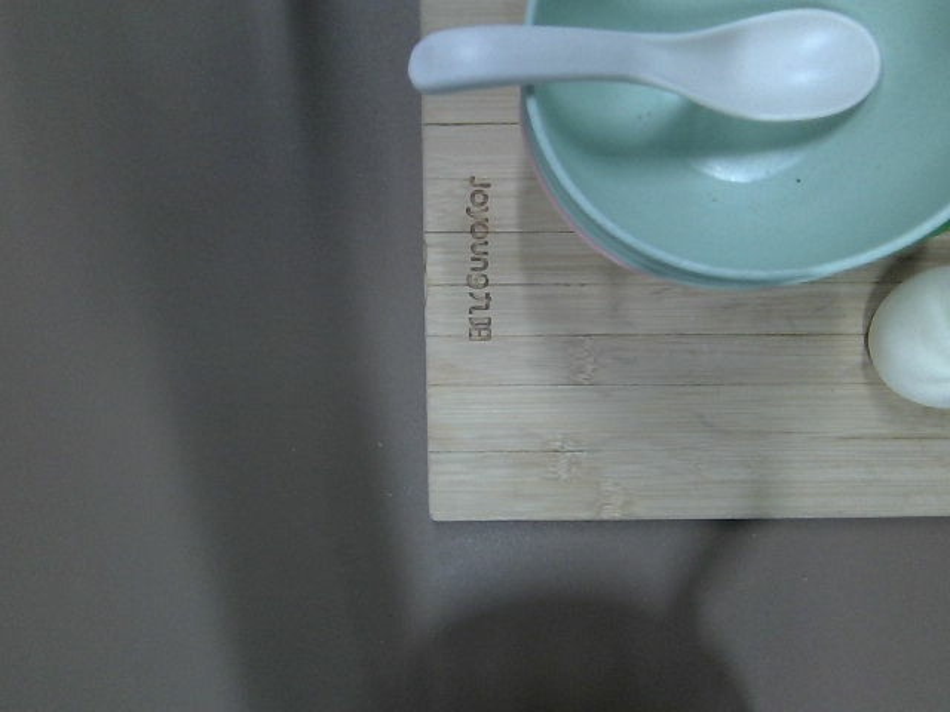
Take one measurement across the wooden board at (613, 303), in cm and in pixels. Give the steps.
Actual size ≈ 20.0 cm
Edges: (426, 305), (879, 301)
Size in pixels = √((879 − 426)² + (305 − 301)²) = 453 px
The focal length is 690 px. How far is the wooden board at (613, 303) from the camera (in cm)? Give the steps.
Depth = focal length × actual size ÷ size in pixels = 690 × 20.0 ÷ 453 = 30.5 cm
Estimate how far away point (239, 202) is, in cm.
31.1
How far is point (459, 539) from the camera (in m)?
0.34
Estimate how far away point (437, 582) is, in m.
0.34
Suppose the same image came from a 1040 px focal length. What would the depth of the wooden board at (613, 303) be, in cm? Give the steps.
Depth = focal length × actual size ÷ size in pixels = 1040 × 20.0 ÷ 453 = 45.9 cm
